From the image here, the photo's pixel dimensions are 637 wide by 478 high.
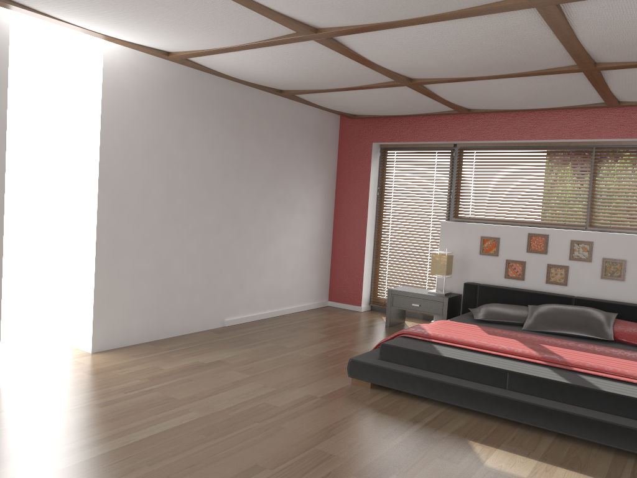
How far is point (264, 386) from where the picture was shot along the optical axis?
3.86m

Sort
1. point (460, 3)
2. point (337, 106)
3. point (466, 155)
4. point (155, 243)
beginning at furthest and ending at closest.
point (466, 155)
point (337, 106)
point (155, 243)
point (460, 3)

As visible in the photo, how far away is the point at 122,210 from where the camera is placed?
14.8 feet

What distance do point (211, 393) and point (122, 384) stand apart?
0.62 m

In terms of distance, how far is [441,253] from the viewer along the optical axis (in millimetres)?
6190

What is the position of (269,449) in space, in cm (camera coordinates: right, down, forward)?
(-25, 110, 288)

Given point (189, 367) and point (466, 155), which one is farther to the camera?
point (466, 155)

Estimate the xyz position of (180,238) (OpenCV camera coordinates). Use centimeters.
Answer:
(-126, 0, 505)

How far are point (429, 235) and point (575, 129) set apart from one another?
195 cm

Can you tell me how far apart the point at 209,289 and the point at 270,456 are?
2801 millimetres

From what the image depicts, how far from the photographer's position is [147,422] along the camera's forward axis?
3113 millimetres

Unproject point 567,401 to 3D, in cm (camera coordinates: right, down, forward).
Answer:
(150, 98, 333)

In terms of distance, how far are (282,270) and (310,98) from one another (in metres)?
1.95

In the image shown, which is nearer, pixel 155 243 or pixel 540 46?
pixel 540 46

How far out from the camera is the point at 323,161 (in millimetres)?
6820

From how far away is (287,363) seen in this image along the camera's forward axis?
176 inches

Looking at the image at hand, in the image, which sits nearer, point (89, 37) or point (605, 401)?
point (605, 401)

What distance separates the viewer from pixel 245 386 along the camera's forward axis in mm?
3837

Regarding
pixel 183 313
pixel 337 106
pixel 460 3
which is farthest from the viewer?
pixel 337 106

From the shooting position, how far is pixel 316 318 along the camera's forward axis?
249 inches

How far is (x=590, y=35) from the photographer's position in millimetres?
3179

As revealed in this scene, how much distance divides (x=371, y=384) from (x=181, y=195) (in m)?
2.42

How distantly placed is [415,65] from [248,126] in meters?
2.20
